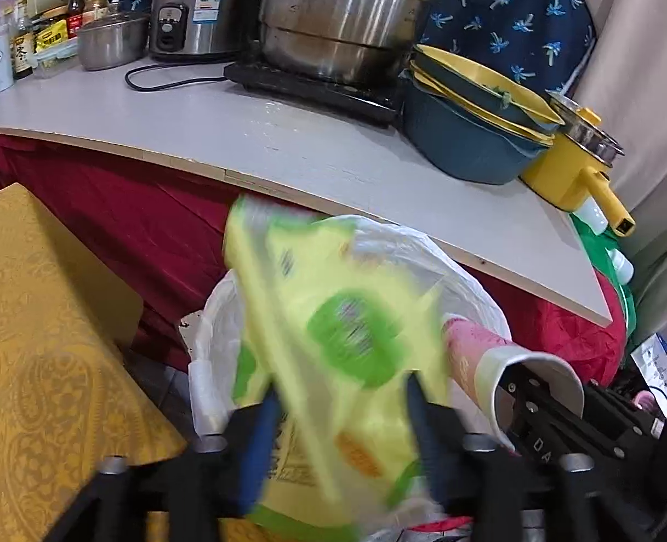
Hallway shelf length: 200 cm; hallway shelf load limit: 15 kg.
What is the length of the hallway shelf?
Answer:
200 cm
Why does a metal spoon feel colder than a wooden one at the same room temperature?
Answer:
Metal conducts heat away from your hand faster than wood does.
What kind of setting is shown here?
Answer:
It looks like an indoor kitchen area with cookware on a pale counter.
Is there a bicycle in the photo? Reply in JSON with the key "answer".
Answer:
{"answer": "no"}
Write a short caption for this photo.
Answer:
Gripper with a crumpled yellow-green packet
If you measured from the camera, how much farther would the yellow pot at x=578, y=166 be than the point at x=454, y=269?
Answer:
114 millimeters.
